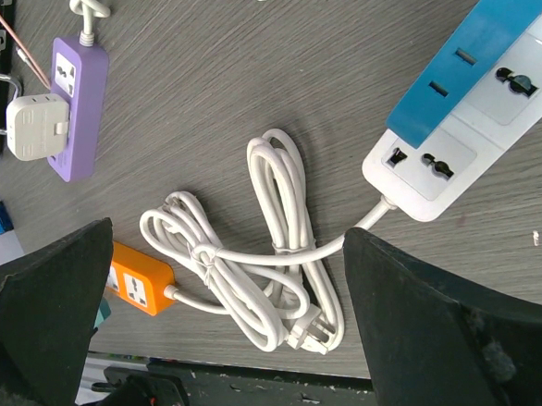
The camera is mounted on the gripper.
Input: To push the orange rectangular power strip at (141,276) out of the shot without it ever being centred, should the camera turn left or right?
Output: Right.
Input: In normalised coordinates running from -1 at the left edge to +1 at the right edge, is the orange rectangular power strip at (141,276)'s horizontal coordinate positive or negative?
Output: Negative.
